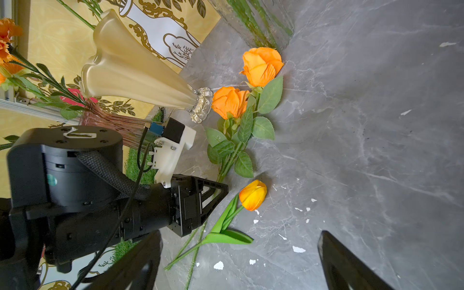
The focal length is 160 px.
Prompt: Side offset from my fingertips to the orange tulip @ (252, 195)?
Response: It's 0.8 inches right.

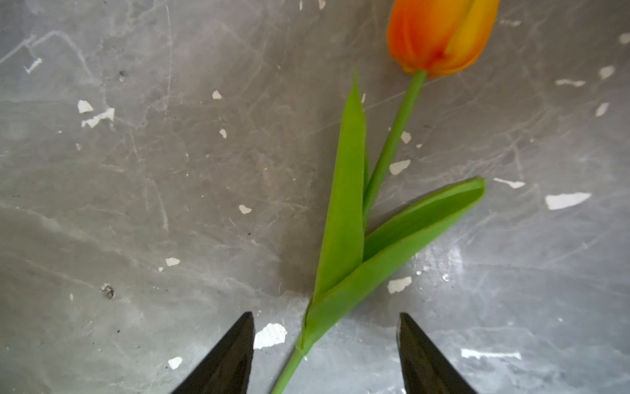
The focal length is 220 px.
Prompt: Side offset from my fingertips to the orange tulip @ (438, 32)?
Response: It's 1.5 inches right.

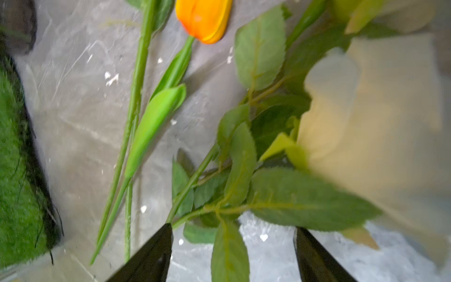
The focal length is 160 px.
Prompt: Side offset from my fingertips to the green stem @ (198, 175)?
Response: It's 1.1 inches left.

